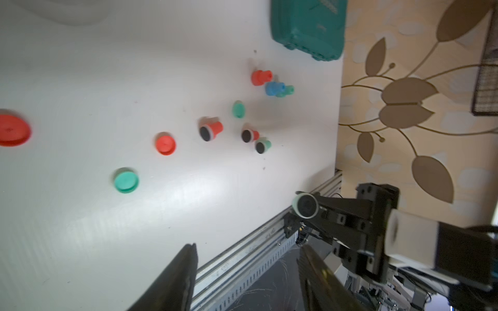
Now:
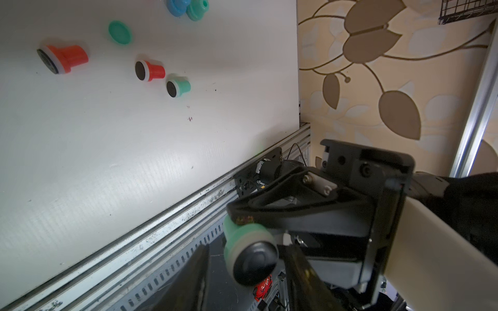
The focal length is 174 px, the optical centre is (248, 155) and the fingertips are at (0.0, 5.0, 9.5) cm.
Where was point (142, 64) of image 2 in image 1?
[249, 131]
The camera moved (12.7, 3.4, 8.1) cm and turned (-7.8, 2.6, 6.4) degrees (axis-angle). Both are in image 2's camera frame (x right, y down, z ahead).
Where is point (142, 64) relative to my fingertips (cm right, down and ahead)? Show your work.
In image 1: (249, 131)
Lens distortion: small
Without the rotation = (249, 131) rotated by (7.8, -2.6, -6.4) degrees = (237, 107)
Disparity in x = 237 - 142 = 95 px
Pixels from centre = 237 - 248 = -11 px
Depth = (focal length * move right - pixels from centre * move ahead) / disparity = (174 * 12.7 - (-11) * 8.1) / 95 = (2209.8 - (-89.1)) / 95 = 2298.9 / 95 = 24.2 cm
Right of the camera ≈ -14.8 cm
Down from the camera ≈ -11.9 cm
From the fingertips = (right, down, depth) - fingertips = (-14.8, -11.9, 24.2) - (0.0, 5.0, 9.5) = (-14.8, -16.9, 14.7) cm
Would the fingertips close on that exact spot? no
